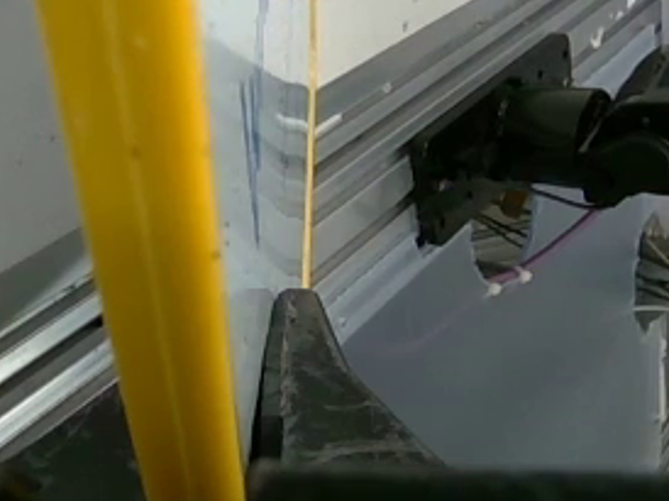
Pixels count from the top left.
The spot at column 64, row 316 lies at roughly 361 mm from the camera.
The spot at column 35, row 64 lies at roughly 327 mm from the camera.
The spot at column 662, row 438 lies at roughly 1054 mm from the camera.
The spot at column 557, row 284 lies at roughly 743 mm from the camera.
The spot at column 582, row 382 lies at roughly 819 mm from the camera.
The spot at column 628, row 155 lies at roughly 529 mm from the camera.
